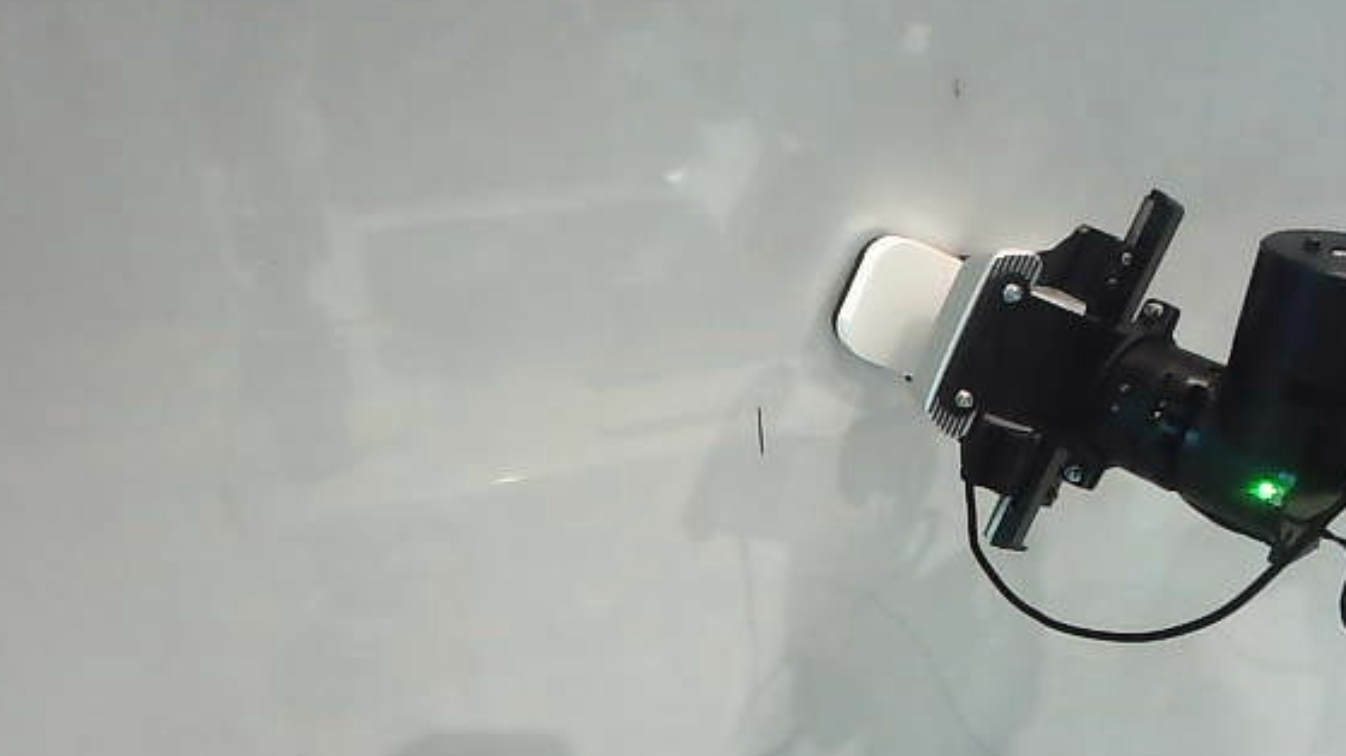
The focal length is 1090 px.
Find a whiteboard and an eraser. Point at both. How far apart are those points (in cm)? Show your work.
Whiteboard: pixel (294, 246), depth: about 44.2 cm
Eraser: pixel (899, 299), depth: about 53.4 cm
Difference in the image plane: about 25.9 cm
Depth difference = 53.4 - 44.2 = 9.2 cm
Straight-line distance = sqrt(difference in the image plane^2 + depth difference^2) = sqrt(25.9^2 + 9.2^2) = 27.5 cm
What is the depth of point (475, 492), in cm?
51.4
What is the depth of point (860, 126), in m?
0.497
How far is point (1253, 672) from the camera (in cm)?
75.7
